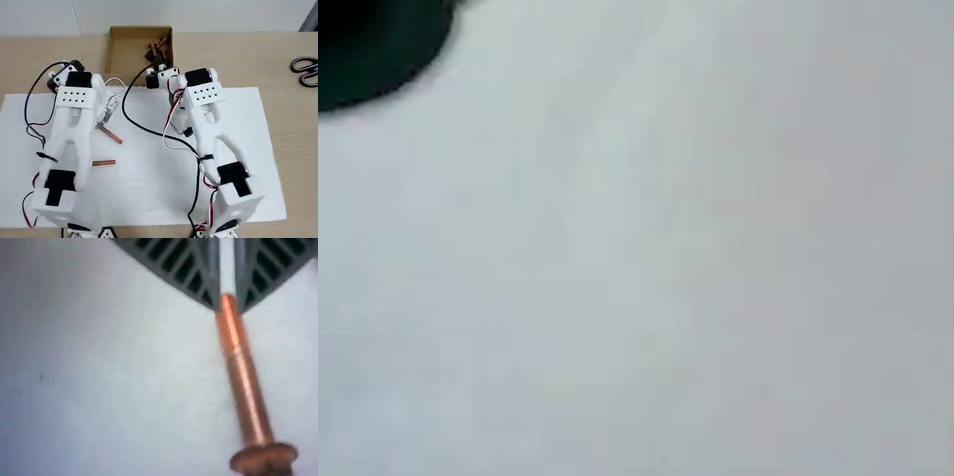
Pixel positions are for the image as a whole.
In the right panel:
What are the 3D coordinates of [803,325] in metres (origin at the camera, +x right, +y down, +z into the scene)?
(0.015, 0.008, 0.085)

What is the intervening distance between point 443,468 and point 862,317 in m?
0.038

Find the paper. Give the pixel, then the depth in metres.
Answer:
(946, 394), 0.084 metres

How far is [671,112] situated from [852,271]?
23mm

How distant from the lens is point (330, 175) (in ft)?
0.280

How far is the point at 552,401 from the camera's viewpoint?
3.19 inches

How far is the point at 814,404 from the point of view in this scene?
83 millimetres

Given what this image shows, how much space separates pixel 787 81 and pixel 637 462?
40 millimetres

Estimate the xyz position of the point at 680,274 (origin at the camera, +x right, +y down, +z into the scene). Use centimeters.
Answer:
(0.4, 0.3, 8.6)

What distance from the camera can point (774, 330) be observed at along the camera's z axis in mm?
85

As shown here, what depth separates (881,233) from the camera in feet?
0.292

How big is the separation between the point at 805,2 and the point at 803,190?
0.068ft

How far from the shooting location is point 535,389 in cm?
8.1

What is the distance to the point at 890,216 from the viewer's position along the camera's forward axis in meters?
0.090

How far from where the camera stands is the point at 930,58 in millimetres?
96
